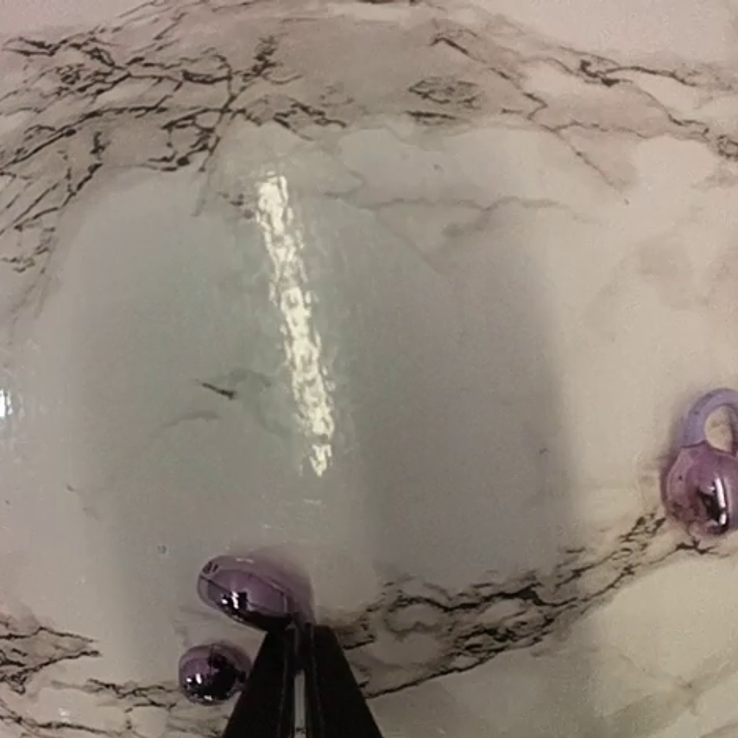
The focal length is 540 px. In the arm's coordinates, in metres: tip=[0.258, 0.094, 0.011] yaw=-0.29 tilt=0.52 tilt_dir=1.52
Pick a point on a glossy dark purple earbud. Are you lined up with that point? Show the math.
Glossy dark purple earbud: pixel (254, 592)
Going straight down, the gripper lands at: (302, 650)
Gap right in the image: about -0.009 m
Gap up in the image: about 0.011 m
Image right, in the arm's axes = (cos(yaw), sin(yaw)) = (cos(-0.29), sin(-0.29)) = (0.958, -0.286)
Image up, in the arm's axes = (-sin(yaw), cos(yaw)) = (0.286, 0.958)
Move = gap right * image right + gap up * image up = -0.009 * (0.958, -0.286) + 0.011 * (0.286, 0.958) = (-0.005, 0.013) m
Target = tip + move = (0.258, 0.094) + (-0.005, 0.013) = (0.253, 0.107) m
Length of the move = sqrt((-0.005)^2 + 0.013^2) = 0.014 m
Lined up (within 0.02 m)? 0.014 < 0.02, so yes
